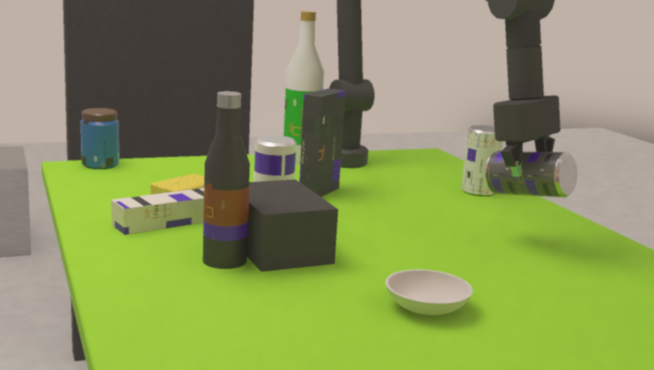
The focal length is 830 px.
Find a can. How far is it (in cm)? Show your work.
Location: (534, 176)
Opposite edges: (484, 173), (577, 174)
Size in the image = sqrt((577 - 484)**2 + (174 - 173)**2) = 93 px
True size ~ 13.3 cm
Distance from the camera = focal length * true size / size in the image = 830 * 13.3 / 93 = 118.7 cm
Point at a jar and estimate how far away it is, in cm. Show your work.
Location: (99, 139)
Opposite edges: (99, 108), (99, 169)
Size in the image = 169 - 108 = 61 px
True size ~ 11.3 cm
Distance from the camera = focal length * true size / size in the image = 830 * 11.3 / 61 = 153.8 cm
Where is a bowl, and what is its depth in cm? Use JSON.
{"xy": [428, 290], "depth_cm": 104.9}
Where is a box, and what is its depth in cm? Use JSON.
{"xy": [321, 140], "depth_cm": 141.5}
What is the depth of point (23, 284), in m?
3.267
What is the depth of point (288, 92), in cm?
164.4
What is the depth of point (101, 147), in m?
1.525
